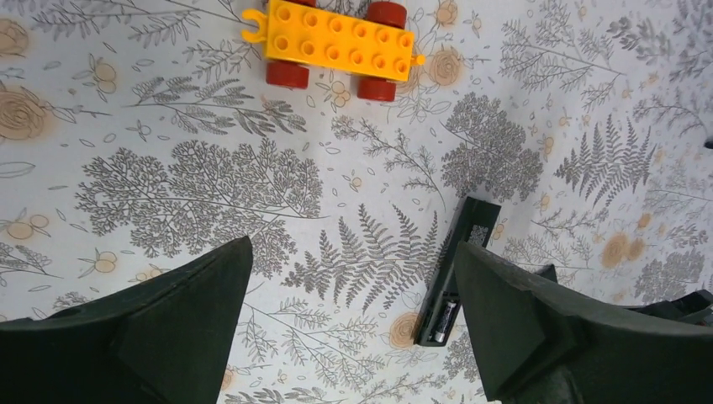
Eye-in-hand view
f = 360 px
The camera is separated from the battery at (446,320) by 347 millimeters.
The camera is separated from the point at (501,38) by 298 millimeters.
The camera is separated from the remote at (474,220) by 321 millimeters.
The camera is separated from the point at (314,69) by 249 millimeters.
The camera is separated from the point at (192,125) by 231 millimeters.
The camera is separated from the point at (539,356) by 82 millimeters.
